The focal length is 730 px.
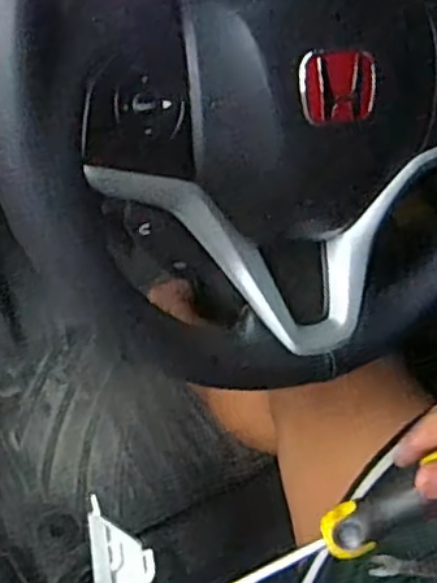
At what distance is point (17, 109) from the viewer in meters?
0.33

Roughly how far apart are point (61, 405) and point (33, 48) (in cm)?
79.8

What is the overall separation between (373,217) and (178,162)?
0.15 metres

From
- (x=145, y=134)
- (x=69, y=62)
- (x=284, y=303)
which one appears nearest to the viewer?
(x=69, y=62)

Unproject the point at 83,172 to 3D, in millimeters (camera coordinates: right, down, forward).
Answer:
(-64, -58, 356)

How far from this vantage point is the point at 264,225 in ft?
1.52

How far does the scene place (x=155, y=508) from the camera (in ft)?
3.04

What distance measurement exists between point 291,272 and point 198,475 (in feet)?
1.78

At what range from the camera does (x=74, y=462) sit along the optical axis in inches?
38.99

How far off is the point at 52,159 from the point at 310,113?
0.466ft

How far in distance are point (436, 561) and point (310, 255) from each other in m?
0.24

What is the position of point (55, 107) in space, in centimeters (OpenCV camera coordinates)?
(-7.3, -8.3, 33.4)

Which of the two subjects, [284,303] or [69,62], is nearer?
[69,62]

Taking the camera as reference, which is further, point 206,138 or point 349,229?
point 349,229

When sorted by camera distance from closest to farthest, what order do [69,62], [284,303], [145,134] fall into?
[69,62], [145,134], [284,303]

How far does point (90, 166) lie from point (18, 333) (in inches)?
29.87

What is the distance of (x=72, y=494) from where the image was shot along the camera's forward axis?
37.48 inches

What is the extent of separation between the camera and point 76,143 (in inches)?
13.64

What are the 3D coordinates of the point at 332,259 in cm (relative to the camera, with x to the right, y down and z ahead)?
(7.5, -2.1, 47.8)

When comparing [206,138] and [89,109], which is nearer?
[89,109]

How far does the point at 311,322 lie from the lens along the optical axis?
470 millimetres

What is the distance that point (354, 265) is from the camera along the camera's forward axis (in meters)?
0.47

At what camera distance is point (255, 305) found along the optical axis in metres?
0.45
